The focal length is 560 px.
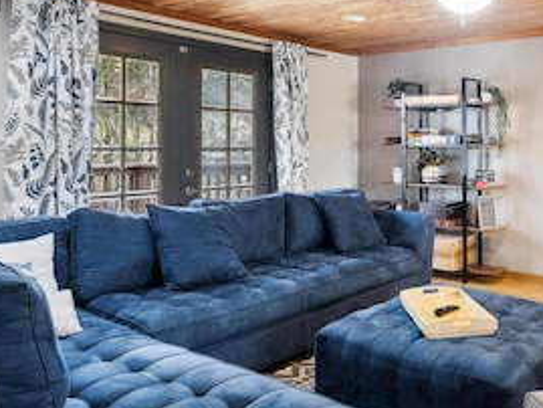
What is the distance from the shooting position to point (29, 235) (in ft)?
10.0

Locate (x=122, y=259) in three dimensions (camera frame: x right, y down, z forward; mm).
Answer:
(-722, 268, 3214)

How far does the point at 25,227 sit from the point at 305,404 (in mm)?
1891

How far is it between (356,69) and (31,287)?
5.20 m

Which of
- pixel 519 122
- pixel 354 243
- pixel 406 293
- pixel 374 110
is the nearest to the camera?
pixel 406 293

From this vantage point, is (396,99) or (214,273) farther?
(396,99)

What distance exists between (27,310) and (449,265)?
13.5 feet

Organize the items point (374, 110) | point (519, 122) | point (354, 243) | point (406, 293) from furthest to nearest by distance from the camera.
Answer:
point (374, 110) → point (519, 122) → point (354, 243) → point (406, 293)

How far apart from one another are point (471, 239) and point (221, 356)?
10.2 ft

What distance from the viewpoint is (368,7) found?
4043 mm

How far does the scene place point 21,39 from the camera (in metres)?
3.89

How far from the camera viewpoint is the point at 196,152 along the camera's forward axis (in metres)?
5.03

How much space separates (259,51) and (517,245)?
3070mm

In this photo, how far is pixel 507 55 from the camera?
4833 millimetres

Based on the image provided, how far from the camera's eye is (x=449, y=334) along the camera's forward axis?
2.35m

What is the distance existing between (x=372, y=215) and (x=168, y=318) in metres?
1.99

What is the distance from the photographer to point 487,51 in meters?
4.99

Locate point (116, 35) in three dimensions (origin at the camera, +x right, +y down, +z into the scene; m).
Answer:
(-1.12, -1.30, 4.52)

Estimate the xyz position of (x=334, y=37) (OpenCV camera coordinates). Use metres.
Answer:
(0.63, -1.64, 5.38)

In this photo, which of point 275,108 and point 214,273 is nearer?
point 214,273

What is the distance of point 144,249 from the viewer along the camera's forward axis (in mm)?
3316

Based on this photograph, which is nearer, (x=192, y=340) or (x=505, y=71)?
(x=192, y=340)

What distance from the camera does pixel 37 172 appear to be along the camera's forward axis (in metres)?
3.98
